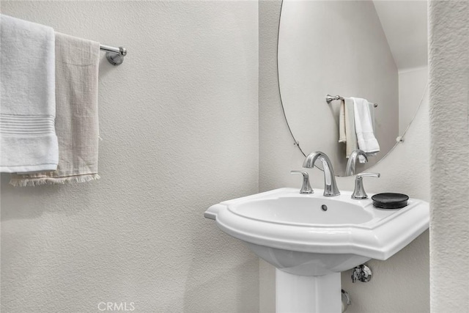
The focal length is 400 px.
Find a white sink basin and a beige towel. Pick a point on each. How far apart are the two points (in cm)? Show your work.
White sink basin: pixel (319, 228), depth ~ 97.0 cm
Beige towel: pixel (73, 113), depth ~ 109.3 cm
Gap in the image plane ~ 71.1 cm
Depth gap = 109.3 - 97.0 = 12.3 cm
Distance = sqrt(gap in the image plane**2 + depth gap**2) = sqrt(71.1**2 + 12.3**2) = 72.2 cm
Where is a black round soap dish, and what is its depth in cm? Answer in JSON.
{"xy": [390, 200], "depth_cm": 115.7}
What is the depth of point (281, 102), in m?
1.64
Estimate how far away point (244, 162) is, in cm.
164.9
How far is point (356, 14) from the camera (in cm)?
141.8
